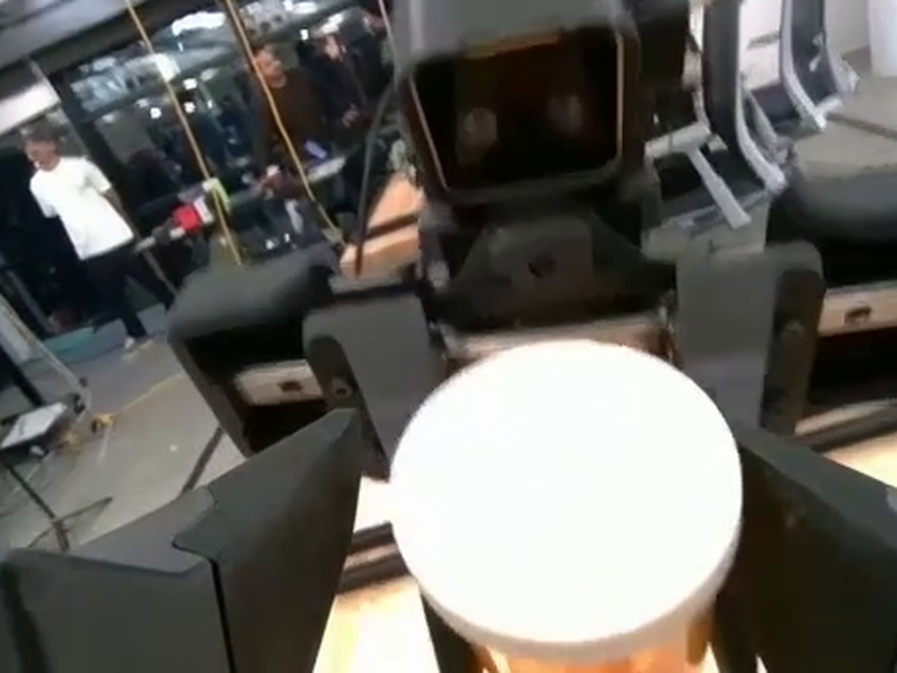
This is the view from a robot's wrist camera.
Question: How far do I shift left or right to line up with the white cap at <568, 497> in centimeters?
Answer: right: 0.3 cm

